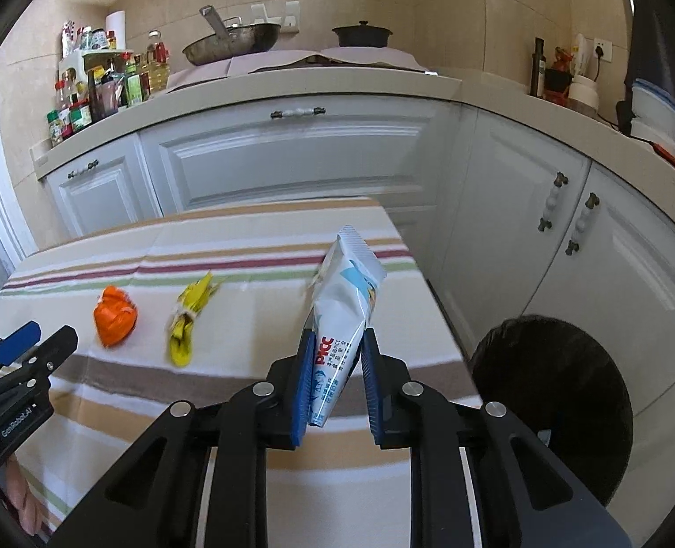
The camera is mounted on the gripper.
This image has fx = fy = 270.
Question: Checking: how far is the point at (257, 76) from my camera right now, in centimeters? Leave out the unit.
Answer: 43.9

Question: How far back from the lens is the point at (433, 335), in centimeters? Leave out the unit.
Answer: 18.6

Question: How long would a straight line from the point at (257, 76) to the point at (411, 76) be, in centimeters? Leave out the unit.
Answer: 34.1

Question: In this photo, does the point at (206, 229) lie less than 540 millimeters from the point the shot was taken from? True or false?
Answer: true

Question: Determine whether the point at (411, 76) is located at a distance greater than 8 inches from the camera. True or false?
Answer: true

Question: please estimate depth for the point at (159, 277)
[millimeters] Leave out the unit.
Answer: 238

